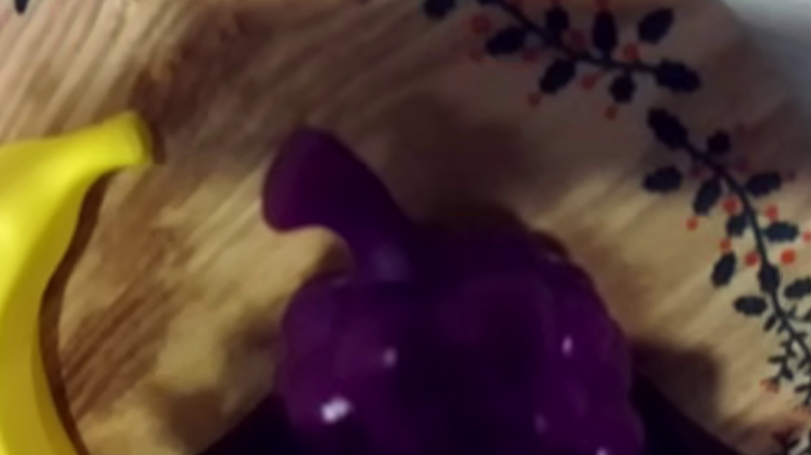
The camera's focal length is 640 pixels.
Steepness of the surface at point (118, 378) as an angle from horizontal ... 1°
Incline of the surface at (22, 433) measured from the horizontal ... 83°
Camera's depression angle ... 69°
